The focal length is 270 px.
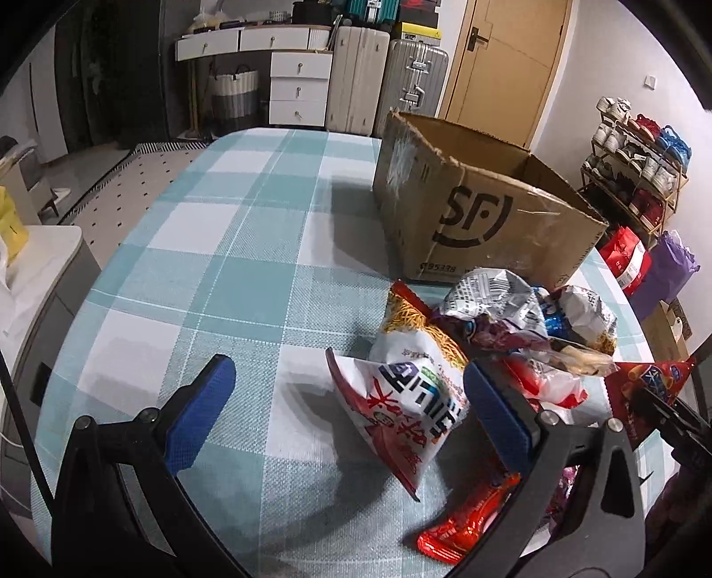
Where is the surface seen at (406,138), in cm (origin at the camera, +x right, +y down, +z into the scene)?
(4.9, -12.0, 20.7)

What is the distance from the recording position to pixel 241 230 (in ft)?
0.795

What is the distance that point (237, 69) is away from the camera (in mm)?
1286

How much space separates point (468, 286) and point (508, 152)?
0.234 meters

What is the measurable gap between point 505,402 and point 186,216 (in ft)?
0.993

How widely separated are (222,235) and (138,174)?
149.0 cm

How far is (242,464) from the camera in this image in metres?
0.119

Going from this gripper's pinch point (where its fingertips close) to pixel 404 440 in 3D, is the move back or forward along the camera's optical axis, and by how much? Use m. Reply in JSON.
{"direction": "back", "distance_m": 0.021}

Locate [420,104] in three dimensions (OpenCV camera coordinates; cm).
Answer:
(42.0, -102.6, 132.1)

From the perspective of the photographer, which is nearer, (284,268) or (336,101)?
(284,268)

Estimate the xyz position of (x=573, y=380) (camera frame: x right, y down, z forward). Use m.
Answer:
(0.149, 0.066, 0.126)

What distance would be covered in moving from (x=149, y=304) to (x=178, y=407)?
152 millimetres

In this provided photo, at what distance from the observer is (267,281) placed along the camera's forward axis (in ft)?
0.681

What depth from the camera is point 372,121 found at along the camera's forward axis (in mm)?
1438

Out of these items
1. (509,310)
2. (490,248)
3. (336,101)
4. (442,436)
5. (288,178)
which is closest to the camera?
(442,436)

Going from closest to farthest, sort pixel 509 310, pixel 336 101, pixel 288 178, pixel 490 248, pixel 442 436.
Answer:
pixel 442 436 < pixel 509 310 < pixel 490 248 < pixel 288 178 < pixel 336 101

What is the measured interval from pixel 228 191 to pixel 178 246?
98mm

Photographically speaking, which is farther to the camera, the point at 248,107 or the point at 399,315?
the point at 248,107

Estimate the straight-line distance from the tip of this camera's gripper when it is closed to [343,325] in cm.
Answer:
6.1

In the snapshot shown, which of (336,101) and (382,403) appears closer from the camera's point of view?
(382,403)

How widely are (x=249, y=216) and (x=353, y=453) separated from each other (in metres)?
0.228

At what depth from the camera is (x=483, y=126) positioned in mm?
1830

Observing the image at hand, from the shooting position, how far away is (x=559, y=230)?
17.7 centimetres

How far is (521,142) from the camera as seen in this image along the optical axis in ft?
6.232

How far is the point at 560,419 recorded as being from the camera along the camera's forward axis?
56mm

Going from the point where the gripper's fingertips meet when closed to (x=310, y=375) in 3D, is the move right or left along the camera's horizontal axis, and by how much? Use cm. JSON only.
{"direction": "left", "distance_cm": 2.3}

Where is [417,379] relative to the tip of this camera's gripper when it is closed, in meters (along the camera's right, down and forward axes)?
(0.031, 0.009, -0.017)
